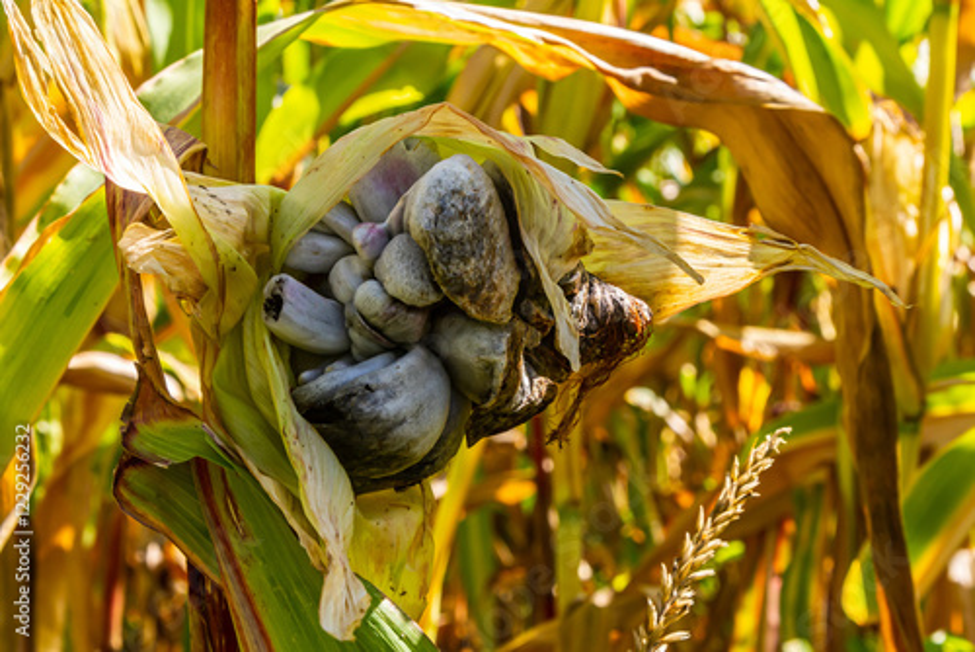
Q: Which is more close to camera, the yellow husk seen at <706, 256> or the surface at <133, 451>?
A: The surface at <133, 451> is nearer.
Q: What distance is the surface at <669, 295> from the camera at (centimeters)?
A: Roughly 62 centimeters from the viewpoint.
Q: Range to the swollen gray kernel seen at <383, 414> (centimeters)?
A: The swollen gray kernel seen at <383, 414> sits about 50 centimeters away.
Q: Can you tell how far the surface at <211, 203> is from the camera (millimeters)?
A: Close to 523 millimeters.
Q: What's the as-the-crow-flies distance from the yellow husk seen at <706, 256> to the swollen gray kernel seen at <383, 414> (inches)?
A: It's about 8 inches.
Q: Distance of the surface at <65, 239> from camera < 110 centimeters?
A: yes
